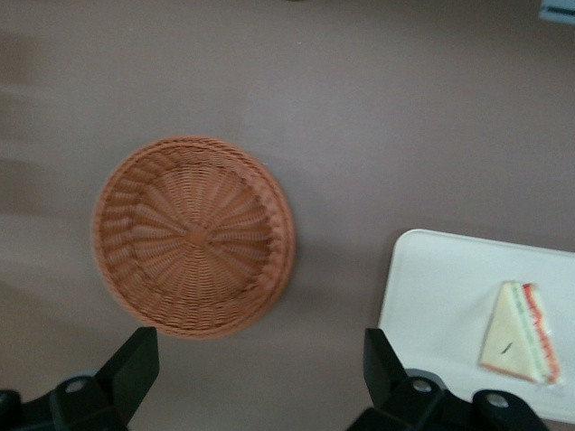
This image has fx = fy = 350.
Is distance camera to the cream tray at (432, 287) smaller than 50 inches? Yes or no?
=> Yes.
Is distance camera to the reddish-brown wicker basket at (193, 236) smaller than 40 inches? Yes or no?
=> Yes.
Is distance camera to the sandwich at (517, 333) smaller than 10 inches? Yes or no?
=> No.
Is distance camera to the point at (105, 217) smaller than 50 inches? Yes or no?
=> Yes.
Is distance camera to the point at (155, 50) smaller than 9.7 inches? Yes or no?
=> No.
